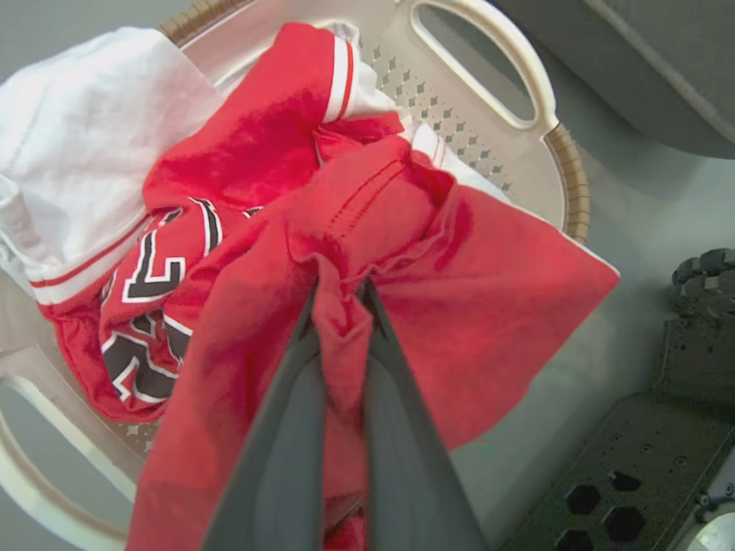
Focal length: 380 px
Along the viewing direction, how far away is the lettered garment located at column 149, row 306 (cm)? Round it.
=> 17 centimetres
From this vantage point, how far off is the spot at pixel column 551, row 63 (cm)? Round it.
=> 41 centimetres
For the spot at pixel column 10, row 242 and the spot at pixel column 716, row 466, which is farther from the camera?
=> the spot at pixel column 716, row 466
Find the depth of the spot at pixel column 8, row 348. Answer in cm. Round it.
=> 15 centimetres
